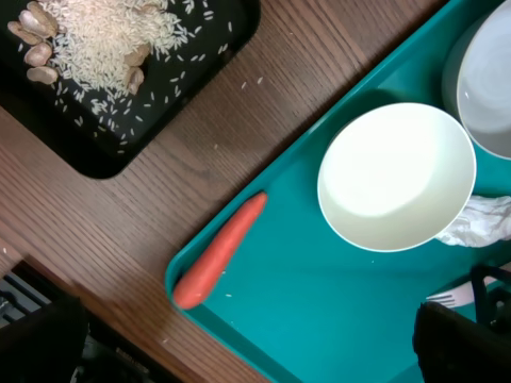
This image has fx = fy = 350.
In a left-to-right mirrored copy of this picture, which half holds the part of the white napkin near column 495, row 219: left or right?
Left
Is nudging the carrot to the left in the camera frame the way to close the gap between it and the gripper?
No
